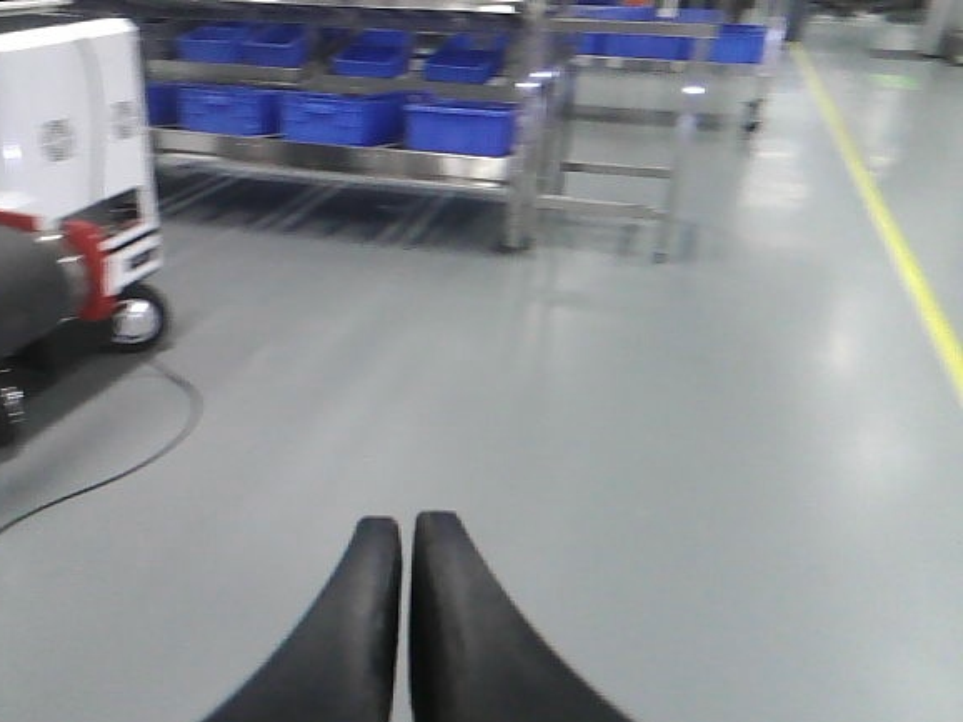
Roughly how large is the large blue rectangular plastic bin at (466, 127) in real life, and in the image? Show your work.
Real size ≈ 36.5 cm
Edge pixels: (408, 124), (514, 130)
Size in pixels = √((514 − 408)² + (130 − 124)²) = 106 px
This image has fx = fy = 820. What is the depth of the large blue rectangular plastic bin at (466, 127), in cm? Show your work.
Depth = focal length × real size / size in pixels = 820 × 36.5 / 106 = 282.4 cm
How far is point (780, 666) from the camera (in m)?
1.312
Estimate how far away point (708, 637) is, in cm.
136.3
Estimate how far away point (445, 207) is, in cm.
352.4
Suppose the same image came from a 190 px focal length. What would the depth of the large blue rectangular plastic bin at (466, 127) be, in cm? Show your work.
Depth = focal length × real size / size in pixels = 190 × 36.5 / 106 = 65.4 cm
